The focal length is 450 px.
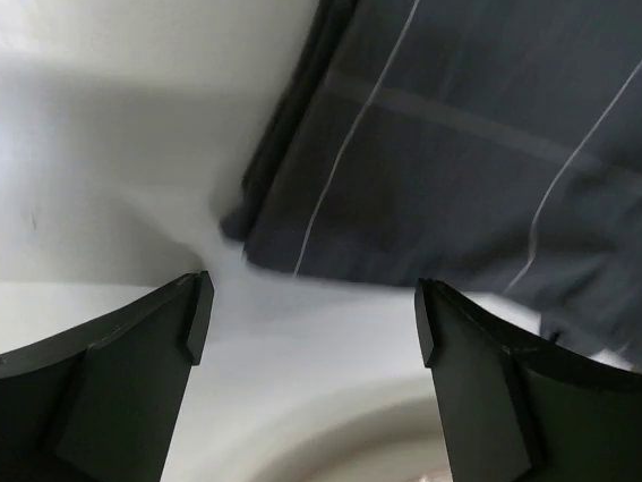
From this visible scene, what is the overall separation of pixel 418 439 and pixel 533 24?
0.231 m

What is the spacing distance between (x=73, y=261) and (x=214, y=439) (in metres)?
0.123

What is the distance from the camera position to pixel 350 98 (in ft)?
0.402

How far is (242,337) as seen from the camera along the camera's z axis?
0.576 feet

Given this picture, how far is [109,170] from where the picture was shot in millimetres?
119

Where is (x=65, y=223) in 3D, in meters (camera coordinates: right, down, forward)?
(-0.072, -0.005, 0.125)

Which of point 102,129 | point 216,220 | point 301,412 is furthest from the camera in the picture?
point 301,412

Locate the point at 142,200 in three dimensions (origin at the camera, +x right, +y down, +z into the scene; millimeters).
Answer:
(-50, -11, 125)

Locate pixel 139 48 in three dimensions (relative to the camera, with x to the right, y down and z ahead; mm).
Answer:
(-42, -45, 104)

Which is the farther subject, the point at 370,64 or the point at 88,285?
the point at 88,285

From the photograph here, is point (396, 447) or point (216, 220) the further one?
point (396, 447)

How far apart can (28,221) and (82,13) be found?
0.058m

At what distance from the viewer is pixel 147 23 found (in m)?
0.101

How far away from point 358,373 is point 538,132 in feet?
0.439

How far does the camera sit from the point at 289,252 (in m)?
0.147

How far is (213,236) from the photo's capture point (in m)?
0.137

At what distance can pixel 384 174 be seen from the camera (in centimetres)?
13.9

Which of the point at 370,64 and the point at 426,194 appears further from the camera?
the point at 426,194

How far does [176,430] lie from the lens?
7.91 inches

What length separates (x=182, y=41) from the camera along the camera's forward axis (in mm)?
105

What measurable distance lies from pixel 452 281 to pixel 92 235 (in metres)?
0.129

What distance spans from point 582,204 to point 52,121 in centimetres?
18.1

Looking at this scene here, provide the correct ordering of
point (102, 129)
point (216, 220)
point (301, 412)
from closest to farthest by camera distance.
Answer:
1. point (102, 129)
2. point (216, 220)
3. point (301, 412)
